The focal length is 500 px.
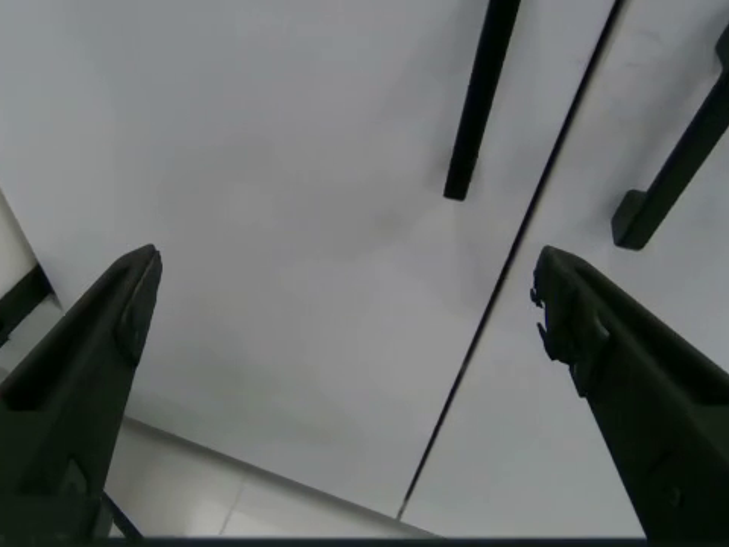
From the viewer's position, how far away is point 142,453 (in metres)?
0.694

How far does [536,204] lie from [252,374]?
1.006ft

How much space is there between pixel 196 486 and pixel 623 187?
0.654m

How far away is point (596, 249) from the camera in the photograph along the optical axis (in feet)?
0.920

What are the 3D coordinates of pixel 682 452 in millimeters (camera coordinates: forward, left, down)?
(78, -47, 27)

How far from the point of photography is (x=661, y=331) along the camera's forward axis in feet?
0.308

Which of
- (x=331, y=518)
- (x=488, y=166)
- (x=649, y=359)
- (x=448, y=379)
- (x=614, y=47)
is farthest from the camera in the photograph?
(x=331, y=518)

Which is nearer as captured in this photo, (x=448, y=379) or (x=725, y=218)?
(x=725, y=218)

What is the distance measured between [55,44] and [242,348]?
0.271m

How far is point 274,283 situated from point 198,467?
46.2 centimetres

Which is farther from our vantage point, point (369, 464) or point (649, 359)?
point (369, 464)

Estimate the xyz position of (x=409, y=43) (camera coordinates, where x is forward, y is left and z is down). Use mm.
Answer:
(224, -19, -104)

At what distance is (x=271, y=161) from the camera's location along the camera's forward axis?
0.938 ft

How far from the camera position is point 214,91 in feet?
0.862

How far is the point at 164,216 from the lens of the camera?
13.48 inches

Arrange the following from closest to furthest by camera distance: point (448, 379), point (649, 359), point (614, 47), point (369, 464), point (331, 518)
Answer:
point (649, 359) < point (614, 47) < point (448, 379) < point (369, 464) < point (331, 518)

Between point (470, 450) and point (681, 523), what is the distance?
398mm

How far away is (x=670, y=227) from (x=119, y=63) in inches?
12.08

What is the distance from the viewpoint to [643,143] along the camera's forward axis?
0.237 m

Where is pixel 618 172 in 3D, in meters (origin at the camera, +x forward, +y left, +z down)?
(0.249, -0.121, -0.049)

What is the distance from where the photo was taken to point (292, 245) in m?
0.329

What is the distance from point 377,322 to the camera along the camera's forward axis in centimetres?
36.3
